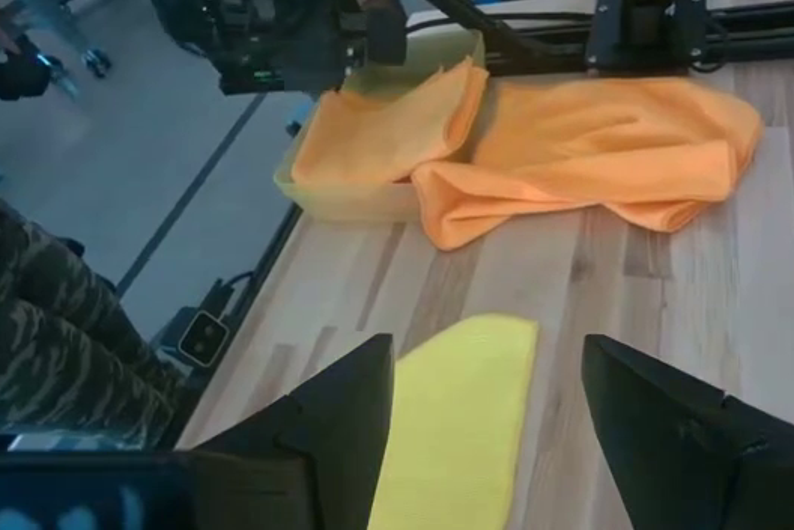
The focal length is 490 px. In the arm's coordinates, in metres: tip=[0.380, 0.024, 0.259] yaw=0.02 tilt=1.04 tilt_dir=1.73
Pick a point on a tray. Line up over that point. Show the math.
Tray: at (354, 191)
Spot straight below the gripper: below the picture
Error right in the picture ≈ -0.157 m
Error up in the picture ≈ 0.313 m
Picture right, in the arm's axes = (cos(yaw), sin(yaw)) = (cos(0.02), sin(0.02)) = (1.000, 0.020)
Picture up, in the arm's axes = (-sin(yaw), cos(yaw)) = (-0.020, 1.000)
Move = error right · picture right + error up · picture up = -0.157 · (1.000, 0.020) + 0.313 · (-0.020, 1.000) = (-0.163, 0.310) m
Goal = tip + move = (0.380, 0.024) + (-0.163, 0.310) = (0.217, 0.334) m
Length of the move = √((-0.163)² + 0.310²) = 0.350 m
Lined up to begin with (within 0.02 m)? 0.350 ≥ 0.02, so no
